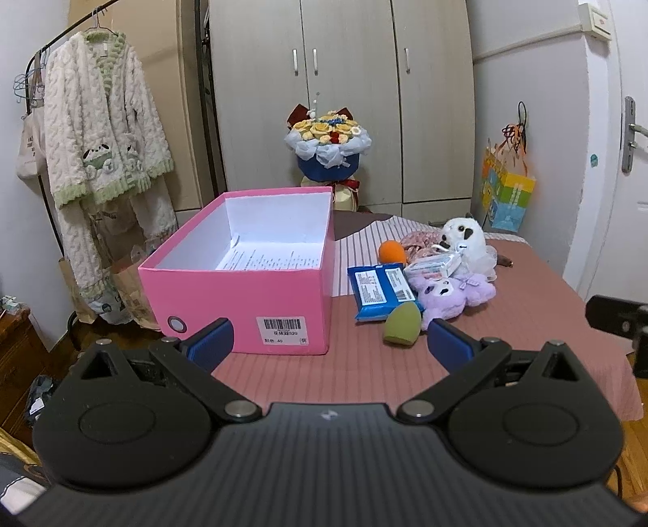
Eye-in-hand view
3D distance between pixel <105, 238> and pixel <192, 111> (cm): 78.2
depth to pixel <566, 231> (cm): 64.2
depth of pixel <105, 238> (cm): 123.8
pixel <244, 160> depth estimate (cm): 108.4
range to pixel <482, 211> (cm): 119.5
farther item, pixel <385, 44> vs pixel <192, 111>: pixel <192, 111>
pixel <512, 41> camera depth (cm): 70.5
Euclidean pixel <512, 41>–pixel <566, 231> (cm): 67.3
